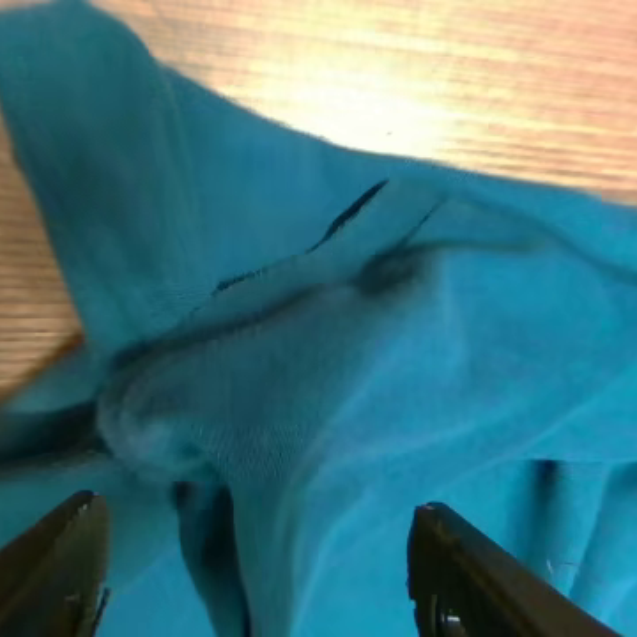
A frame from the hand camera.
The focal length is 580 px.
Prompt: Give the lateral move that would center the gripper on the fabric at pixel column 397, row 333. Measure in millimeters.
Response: That's 43 mm to the right.

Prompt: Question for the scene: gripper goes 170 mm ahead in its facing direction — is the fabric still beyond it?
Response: no

